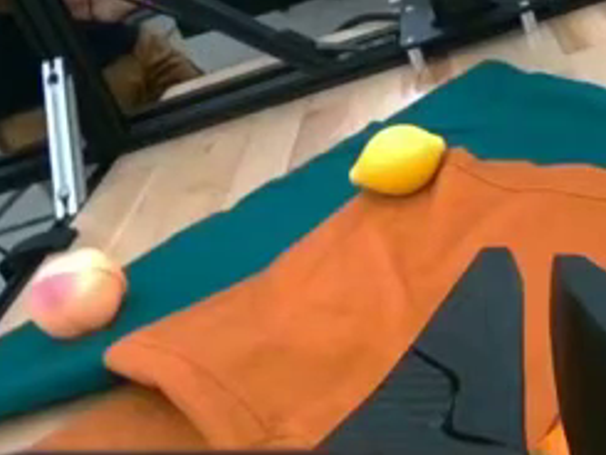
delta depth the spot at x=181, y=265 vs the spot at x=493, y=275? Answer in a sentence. Taking the spot at x=493, y=275 as the reference, the spot at x=181, y=265 is farther away by 45.2 cm.
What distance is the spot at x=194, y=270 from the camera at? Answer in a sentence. The distance between the lens and the spot at x=194, y=270 is 53.3 cm.
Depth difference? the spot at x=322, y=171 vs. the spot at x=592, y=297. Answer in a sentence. Relative to the camera, the spot at x=322, y=171 is deeper than the spot at x=592, y=297 by 50.2 cm.
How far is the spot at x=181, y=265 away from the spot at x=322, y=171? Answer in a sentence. The actual distance between the spot at x=181, y=265 and the spot at x=322, y=171 is close to 11.9 cm.
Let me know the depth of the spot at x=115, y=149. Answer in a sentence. The distance from the camera to the spot at x=115, y=149 comes out to 80.5 cm.
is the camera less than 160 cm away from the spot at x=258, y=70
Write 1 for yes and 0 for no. 1
